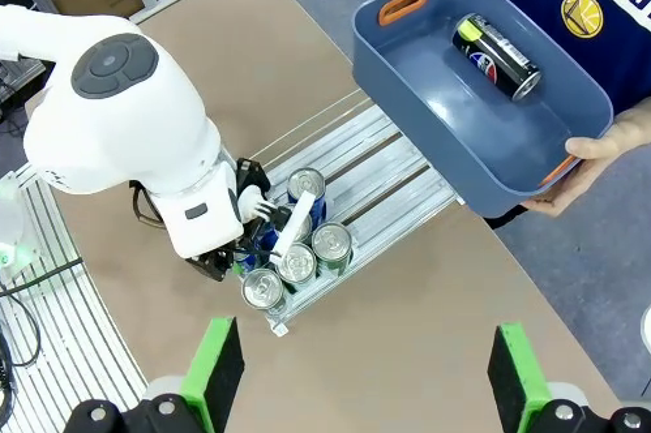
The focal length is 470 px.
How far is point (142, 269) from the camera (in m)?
0.706
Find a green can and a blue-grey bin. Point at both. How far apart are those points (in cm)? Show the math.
Green can: at (330, 239), depth ≈ 59.5 cm
Blue-grey bin: at (496, 148), depth ≈ 54.7 cm
Difference across the image ≈ 23.0 cm
Depth difference = 59.5 - 54.7 = 4.8 cm
Total distance = sqrt(difference across the image^2 + depth difference^2) = sqrt(23.0^2 + 4.8^2) = 23.5 cm
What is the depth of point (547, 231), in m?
1.710
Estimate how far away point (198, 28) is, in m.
0.865
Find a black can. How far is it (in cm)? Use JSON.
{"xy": [482, 43], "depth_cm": 54.6}
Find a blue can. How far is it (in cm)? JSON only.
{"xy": [304, 178], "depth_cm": 62.4}
